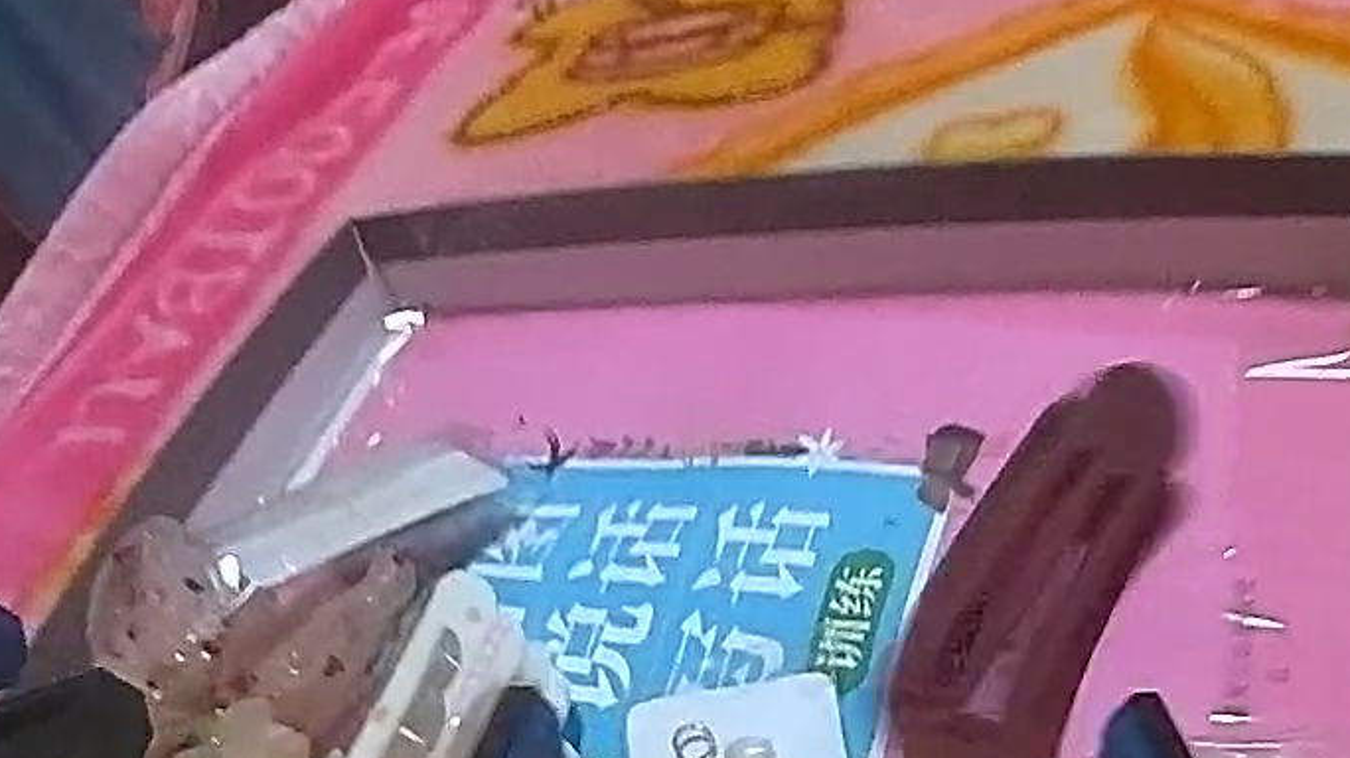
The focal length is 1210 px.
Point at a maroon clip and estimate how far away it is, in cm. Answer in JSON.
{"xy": [1011, 616], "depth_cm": 21.2}
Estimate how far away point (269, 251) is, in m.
0.45
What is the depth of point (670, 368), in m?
0.32
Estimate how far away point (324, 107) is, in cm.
53.4
